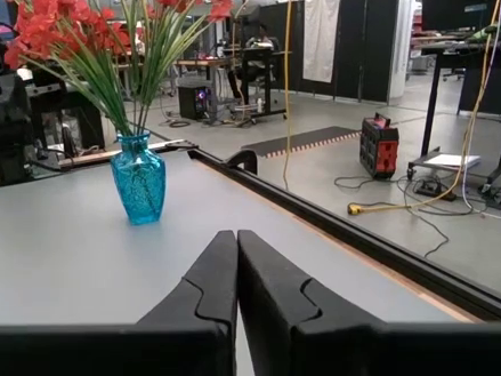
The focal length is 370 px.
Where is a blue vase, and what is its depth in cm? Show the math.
Location: (139, 166)
Edges: (131, 136), (150, 222)
Span in the image = √((150 - 131)² + (222 - 136)²) = 88 px
Real span ≈ 12.7 cm
Distance from the camera = focal length · real span / span in the image = 370 · 12.7 / 88 = 53.4 cm
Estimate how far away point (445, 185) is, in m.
3.152
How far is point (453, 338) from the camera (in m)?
0.035
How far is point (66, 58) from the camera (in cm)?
46.2
